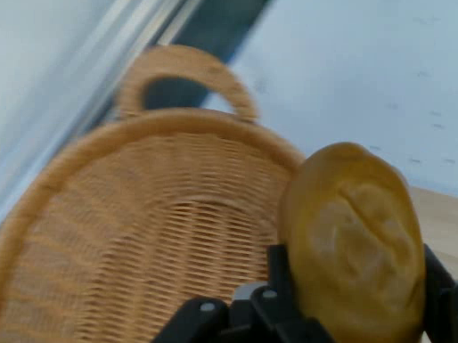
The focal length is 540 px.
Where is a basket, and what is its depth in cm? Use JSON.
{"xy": [98, 252], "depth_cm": 42.7}
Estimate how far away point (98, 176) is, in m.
0.43
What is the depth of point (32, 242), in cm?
40.9
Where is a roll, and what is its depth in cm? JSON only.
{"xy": [355, 244], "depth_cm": 15.4}
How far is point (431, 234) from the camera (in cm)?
39.5
